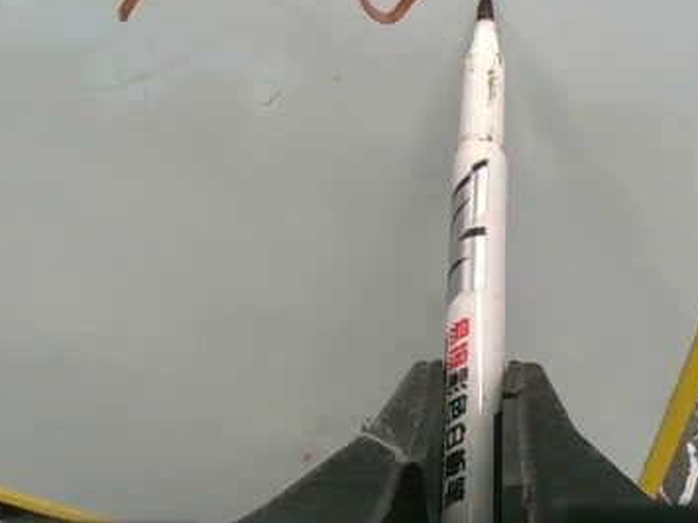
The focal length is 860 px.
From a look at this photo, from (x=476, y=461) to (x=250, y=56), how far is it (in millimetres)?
108

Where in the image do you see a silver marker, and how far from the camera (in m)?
(474, 254), 0.143 m

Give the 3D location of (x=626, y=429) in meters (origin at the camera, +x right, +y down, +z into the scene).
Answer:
(0.070, 0.043, 0.207)

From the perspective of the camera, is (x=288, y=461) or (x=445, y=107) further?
(x=288, y=461)

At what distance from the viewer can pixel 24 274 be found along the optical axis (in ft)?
0.85

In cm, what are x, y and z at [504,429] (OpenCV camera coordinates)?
(2.1, 2.2, 11.1)

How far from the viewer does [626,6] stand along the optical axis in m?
0.15

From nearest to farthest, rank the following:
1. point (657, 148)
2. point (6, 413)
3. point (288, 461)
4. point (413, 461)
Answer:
1. point (413, 461)
2. point (657, 148)
3. point (288, 461)
4. point (6, 413)

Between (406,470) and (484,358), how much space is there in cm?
4.4

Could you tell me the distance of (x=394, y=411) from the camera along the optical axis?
117 mm

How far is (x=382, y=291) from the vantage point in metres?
0.21

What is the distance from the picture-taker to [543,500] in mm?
80

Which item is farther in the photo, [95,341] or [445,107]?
[95,341]

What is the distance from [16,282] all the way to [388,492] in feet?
0.66

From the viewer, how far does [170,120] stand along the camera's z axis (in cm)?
20.8

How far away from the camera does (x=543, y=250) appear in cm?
18.7

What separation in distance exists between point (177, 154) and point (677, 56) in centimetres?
11.8

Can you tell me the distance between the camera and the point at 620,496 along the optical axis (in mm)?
80
